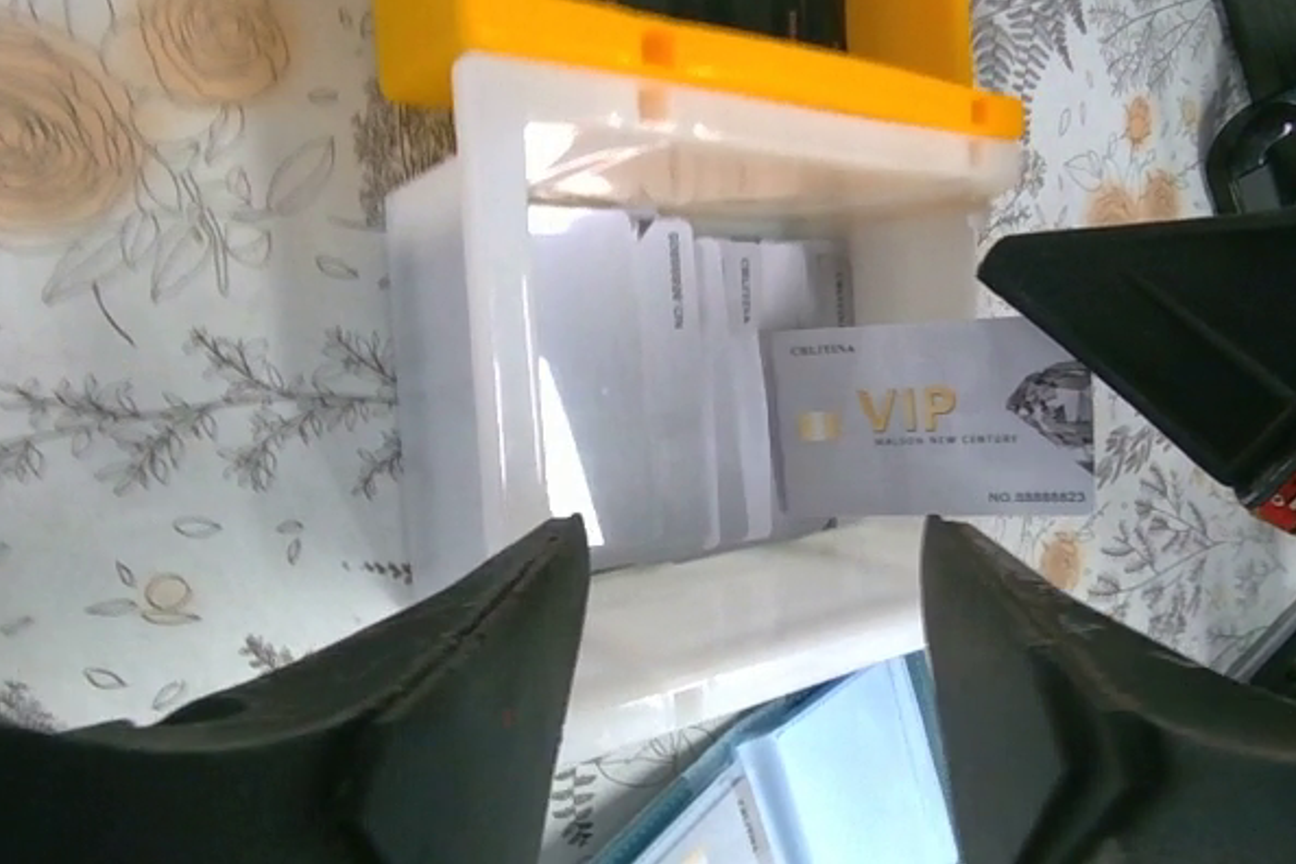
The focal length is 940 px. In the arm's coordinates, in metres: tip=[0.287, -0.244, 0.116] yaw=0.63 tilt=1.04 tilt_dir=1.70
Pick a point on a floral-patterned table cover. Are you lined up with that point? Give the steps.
Floral-patterned table cover: at (129, 151)
Spot straight below the gripper: (496, 494)
Offset right in the picture: about -0.075 m
Offset up in the picture: about 0.072 m
Picture right, in the arm's axes = (cos(yaw), sin(yaw)) = (cos(0.63), sin(0.63)) = (0.808, 0.589)
Picture up, in the arm's axes = (-sin(yaw), cos(yaw)) = (-0.589, 0.808)
Move = offset right * picture right + offset up * picture up = -0.075 * (0.808, 0.589) + 0.072 * (-0.589, 0.808) = (-0.103, 0.014) m
Target = tip + move = (0.287, -0.244) + (-0.103, 0.014) = (0.184, -0.230) m
Distance to move = sqrt((-0.103)^2 + 0.014^2) = 0.104 m
Lined up (within 0.02 m)? 0.104 >= 0.02, so no
